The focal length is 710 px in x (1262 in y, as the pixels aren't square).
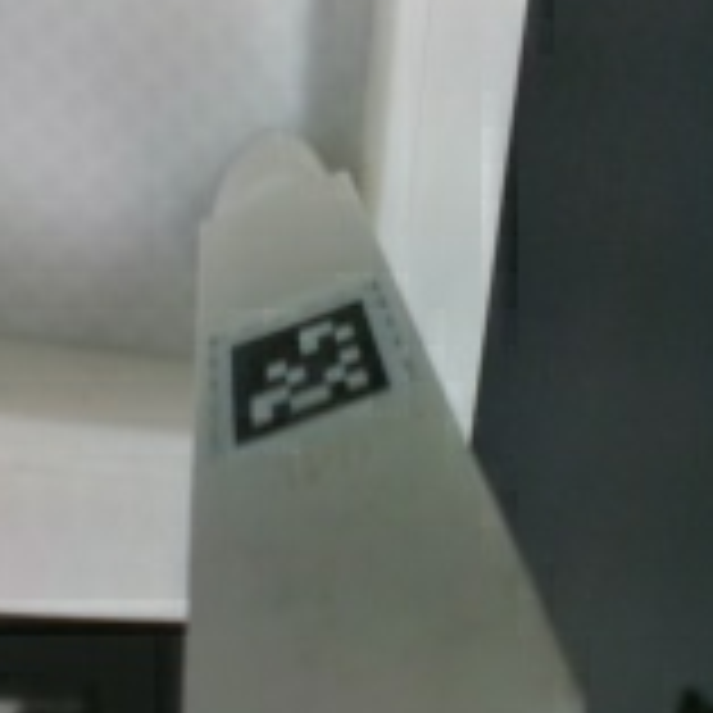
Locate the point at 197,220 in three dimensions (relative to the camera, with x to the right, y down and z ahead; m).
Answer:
(-0.039, -0.019, 0.177)

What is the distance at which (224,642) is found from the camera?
0.230ft

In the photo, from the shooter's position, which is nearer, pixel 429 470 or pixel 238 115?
pixel 429 470

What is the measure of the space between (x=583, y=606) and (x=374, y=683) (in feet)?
0.587

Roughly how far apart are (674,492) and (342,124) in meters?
0.124

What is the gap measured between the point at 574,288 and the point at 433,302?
2.20 inches

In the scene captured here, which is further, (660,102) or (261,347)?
(660,102)

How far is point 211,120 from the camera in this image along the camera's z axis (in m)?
0.173

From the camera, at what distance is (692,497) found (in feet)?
0.739

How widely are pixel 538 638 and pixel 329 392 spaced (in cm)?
3.9

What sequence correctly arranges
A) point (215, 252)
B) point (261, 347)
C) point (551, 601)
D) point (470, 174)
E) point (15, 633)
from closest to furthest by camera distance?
point (261, 347), point (215, 252), point (470, 174), point (15, 633), point (551, 601)

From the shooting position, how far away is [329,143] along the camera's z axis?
179 mm

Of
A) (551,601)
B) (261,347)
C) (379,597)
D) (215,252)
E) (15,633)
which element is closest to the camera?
(379,597)

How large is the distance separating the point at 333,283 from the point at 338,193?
0.030 meters

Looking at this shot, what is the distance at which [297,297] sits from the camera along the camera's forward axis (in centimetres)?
11.7

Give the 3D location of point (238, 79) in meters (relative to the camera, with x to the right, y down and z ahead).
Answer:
(-0.028, -0.037, 0.172)

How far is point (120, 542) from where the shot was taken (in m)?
0.164

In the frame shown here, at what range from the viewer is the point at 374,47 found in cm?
17.0

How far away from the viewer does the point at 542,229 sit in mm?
197

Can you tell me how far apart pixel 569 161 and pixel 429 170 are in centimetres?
5.4

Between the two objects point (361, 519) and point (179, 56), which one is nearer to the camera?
point (361, 519)

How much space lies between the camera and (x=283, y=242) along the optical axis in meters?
0.134

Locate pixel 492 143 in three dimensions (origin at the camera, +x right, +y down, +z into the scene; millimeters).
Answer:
(30, -27, 161)
